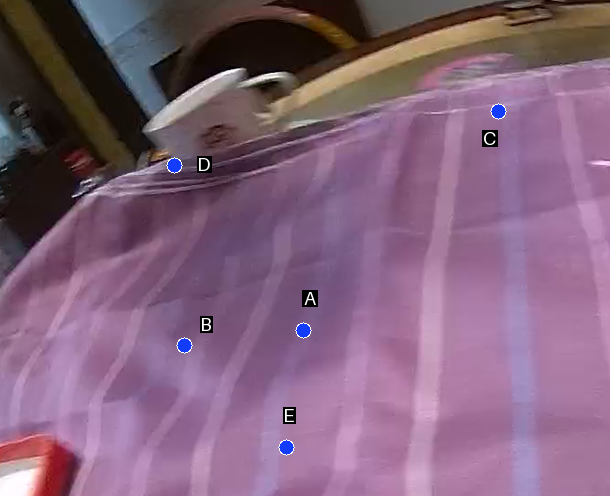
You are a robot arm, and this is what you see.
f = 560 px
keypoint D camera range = 528 millimeters
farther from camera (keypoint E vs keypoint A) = keypoint A
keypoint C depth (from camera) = 420 millimeters
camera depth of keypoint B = 383 millimeters
